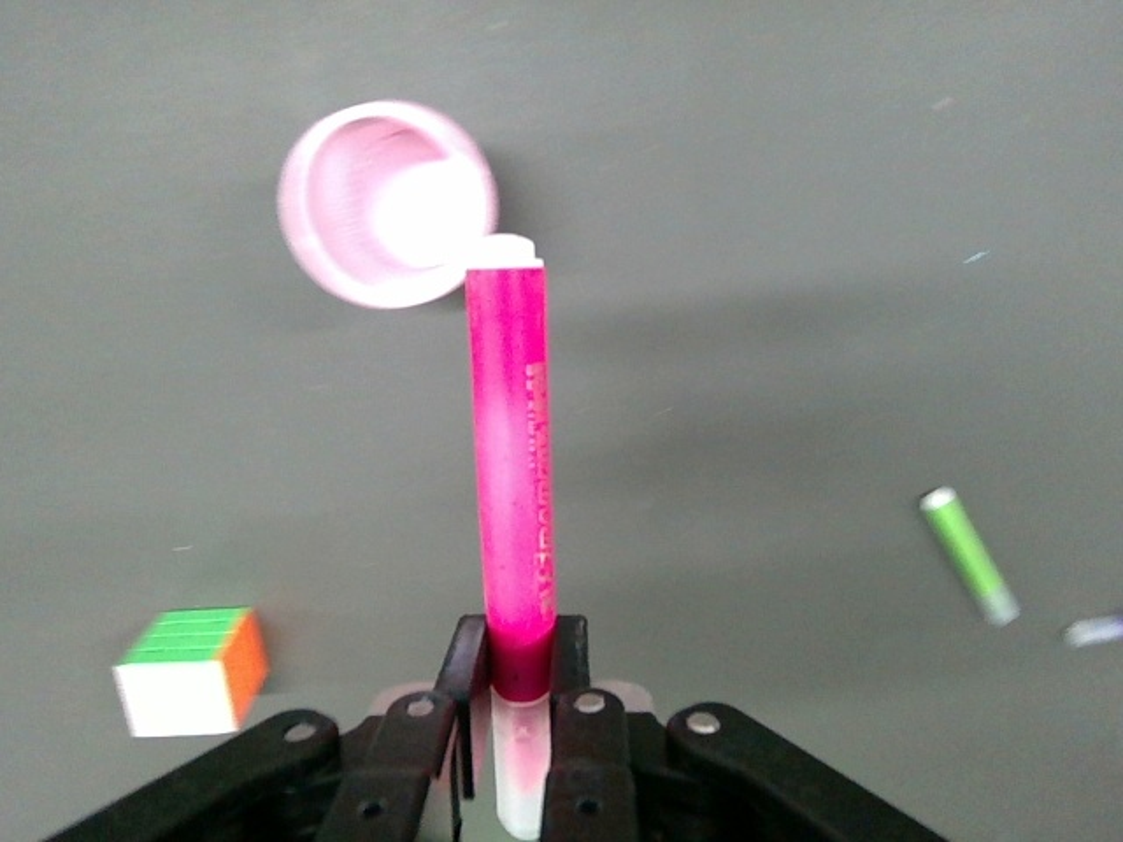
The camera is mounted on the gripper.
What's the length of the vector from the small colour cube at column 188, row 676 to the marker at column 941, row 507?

~52.4 centimeters

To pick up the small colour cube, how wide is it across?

~10.0 centimeters

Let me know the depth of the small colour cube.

~43.9 centimeters

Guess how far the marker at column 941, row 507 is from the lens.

~47.9 centimeters

